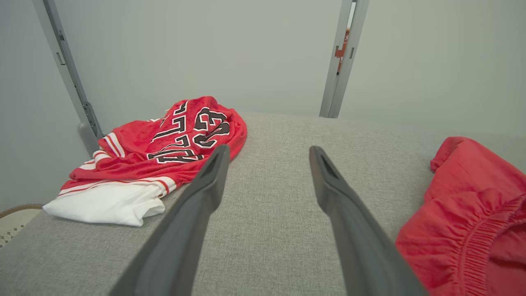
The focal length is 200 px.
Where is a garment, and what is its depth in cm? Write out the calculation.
Location: (152, 155)
Opposite edges: (74, 219), (222, 106)
Size in pixels = sqrt((222 - 74)^2 + (219 - 106)^2) = 186 px
True size: about 25.7 cm
Distance from the camera = focal length * true size / size in pixels = 200 * 25.7 / 186 = 27.6 cm
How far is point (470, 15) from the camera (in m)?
0.579
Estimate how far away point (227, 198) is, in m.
0.246
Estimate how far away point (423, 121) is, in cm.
76.6
